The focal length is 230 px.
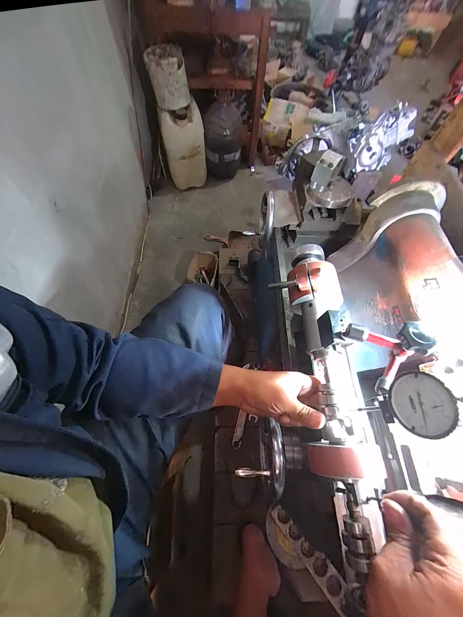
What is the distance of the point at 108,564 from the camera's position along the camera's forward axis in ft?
0.840

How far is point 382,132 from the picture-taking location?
1.314 metres

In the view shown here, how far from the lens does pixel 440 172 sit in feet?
2.160

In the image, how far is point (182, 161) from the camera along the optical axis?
56.87 inches

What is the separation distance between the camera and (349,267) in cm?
54.2

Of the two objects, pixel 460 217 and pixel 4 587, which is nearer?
pixel 4 587

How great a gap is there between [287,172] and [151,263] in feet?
3.781

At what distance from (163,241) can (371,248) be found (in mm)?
1250

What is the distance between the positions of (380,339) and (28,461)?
37.0 cm

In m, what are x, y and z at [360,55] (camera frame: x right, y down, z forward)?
(0.975, -1.917, 1.728)

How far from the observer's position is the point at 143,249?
1.446 m

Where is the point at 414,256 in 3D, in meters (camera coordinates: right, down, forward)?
(0.311, -0.089, 0.389)

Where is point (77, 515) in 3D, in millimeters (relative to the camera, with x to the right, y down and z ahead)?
(-151, 204, 224)

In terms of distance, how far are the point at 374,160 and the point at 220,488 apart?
1.861 meters

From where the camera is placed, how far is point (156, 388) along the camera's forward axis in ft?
1.088

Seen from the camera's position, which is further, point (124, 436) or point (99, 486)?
point (124, 436)

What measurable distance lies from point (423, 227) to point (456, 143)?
0.528 m

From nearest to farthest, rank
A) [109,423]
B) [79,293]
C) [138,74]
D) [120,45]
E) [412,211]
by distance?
[109,423], [412,211], [79,293], [120,45], [138,74]

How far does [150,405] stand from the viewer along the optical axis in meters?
0.336

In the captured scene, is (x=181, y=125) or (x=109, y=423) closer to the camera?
(x=109, y=423)

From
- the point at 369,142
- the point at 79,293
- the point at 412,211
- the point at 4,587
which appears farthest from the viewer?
the point at 369,142

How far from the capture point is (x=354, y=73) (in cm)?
180.7

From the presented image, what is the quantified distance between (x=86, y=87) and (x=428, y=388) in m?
1.047
